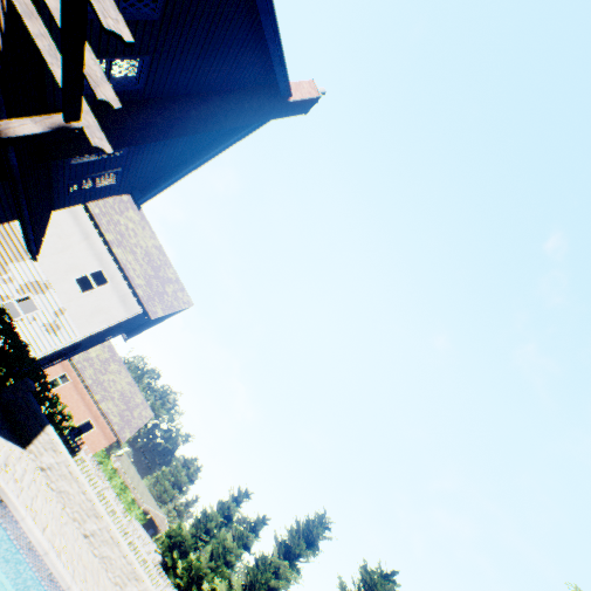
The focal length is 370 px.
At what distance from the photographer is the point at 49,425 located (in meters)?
11.8

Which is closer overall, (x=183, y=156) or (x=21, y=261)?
(x=183, y=156)

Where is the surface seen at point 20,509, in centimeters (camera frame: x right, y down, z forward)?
(-525, 414, 720)

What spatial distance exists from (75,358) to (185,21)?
36.6m

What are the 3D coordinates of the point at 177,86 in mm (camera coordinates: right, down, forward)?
(-2953, -5251, 10135)

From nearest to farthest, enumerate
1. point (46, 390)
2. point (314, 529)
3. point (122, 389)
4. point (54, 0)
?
1. point (54, 0)
2. point (46, 390)
3. point (314, 529)
4. point (122, 389)

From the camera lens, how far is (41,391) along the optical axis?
1459 centimetres

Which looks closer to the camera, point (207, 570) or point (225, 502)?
point (207, 570)

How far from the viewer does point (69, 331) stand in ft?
65.9

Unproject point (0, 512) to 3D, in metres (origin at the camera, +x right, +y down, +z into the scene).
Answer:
(-5.54, 4.12, 7.10)

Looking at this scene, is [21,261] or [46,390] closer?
[46,390]

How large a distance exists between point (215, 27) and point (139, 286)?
54.1 ft

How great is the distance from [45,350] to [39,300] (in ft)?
8.47

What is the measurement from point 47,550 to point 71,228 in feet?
58.8

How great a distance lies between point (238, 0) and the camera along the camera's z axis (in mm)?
8385

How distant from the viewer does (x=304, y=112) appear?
13878 millimetres

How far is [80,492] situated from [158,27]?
12.8 metres

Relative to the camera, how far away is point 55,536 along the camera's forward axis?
855cm

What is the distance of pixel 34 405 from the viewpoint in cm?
1172

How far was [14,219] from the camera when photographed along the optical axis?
41.8ft

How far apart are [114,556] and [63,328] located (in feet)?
40.1

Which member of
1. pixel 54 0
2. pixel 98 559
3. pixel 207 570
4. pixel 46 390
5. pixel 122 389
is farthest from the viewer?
pixel 122 389

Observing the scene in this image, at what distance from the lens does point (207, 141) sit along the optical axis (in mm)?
13869
